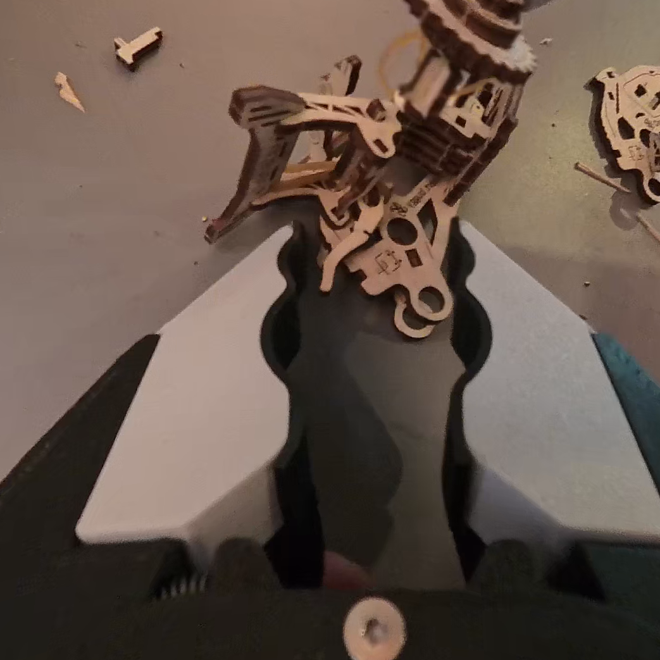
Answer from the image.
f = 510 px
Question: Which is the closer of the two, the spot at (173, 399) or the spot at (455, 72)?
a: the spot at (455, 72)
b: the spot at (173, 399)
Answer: b

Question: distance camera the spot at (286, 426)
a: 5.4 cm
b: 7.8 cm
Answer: b

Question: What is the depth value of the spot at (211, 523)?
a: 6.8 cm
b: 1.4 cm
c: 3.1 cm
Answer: a

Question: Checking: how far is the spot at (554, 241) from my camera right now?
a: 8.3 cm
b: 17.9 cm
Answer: b

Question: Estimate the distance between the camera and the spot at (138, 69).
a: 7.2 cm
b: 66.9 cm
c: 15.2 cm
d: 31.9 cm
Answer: c

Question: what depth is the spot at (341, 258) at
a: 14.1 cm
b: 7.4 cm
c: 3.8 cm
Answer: a

